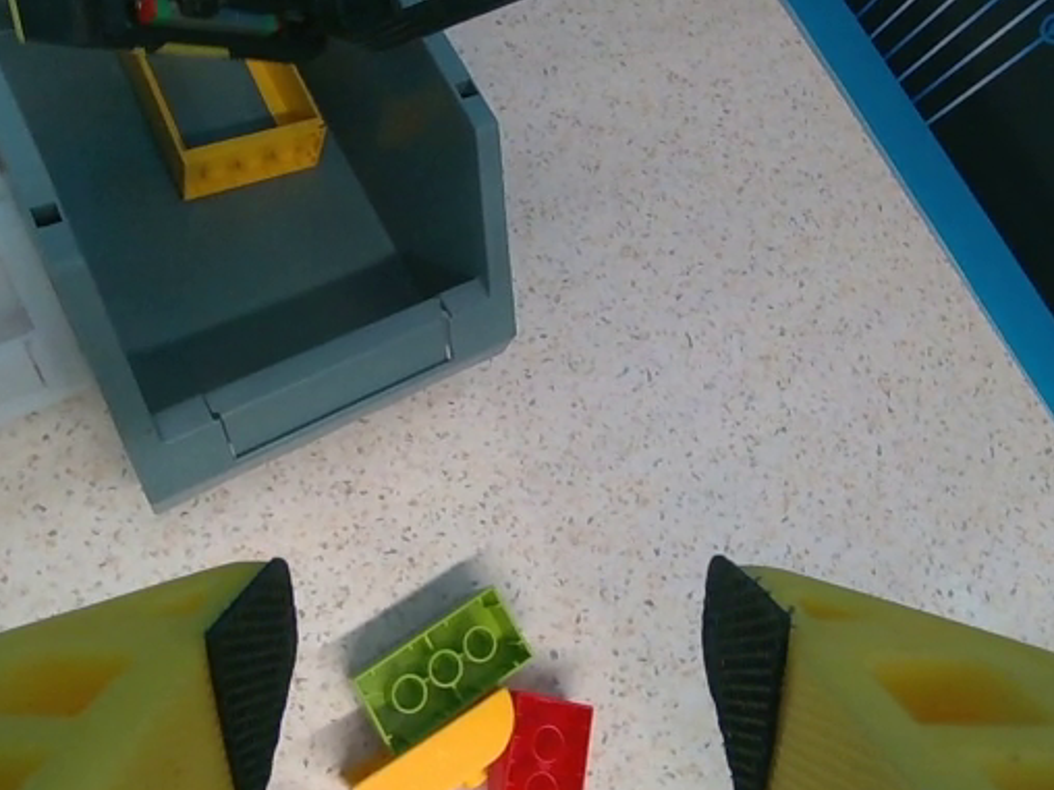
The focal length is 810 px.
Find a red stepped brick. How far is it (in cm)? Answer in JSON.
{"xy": [542, 768], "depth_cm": 29.7}
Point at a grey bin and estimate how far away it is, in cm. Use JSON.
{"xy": [247, 320], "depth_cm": 35.0}
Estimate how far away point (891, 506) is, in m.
0.41
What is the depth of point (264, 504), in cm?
32.5
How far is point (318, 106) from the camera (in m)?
0.40
